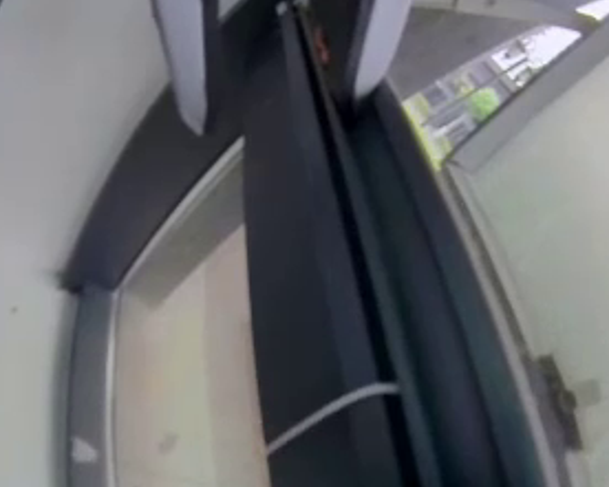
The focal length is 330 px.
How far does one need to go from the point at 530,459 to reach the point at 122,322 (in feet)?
2.688

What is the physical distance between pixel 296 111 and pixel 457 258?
5.54 inches

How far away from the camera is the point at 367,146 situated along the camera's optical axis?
0.586 ft

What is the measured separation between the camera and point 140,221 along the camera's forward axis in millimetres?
622

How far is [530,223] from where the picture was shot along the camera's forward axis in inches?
15.84

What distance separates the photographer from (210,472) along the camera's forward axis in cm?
62.8

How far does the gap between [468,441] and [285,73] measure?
0.943ft

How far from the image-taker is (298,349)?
15.2 centimetres

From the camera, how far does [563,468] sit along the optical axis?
22.8cm

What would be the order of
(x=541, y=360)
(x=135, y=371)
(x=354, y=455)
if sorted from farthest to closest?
(x=135, y=371) > (x=541, y=360) > (x=354, y=455)

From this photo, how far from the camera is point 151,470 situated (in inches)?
22.45

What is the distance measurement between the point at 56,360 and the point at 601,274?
947 millimetres

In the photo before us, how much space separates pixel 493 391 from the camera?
0.311 ft

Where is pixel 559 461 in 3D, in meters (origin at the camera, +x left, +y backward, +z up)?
(-0.273, -0.235, -0.215)

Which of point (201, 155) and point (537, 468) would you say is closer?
point (537, 468)

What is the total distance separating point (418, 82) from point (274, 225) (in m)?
0.438

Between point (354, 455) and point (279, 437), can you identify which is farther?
point (279, 437)

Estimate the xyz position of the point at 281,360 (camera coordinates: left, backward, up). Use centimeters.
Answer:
(1.3, -16.0, -5.7)

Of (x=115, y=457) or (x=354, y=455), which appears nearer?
(x=354, y=455)

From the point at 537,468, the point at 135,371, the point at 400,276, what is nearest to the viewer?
the point at 537,468

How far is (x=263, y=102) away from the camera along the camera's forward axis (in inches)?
11.86

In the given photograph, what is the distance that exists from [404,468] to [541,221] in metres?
0.419

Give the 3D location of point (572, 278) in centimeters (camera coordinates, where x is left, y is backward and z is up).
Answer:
(-31.6, -32.5, -2.0)
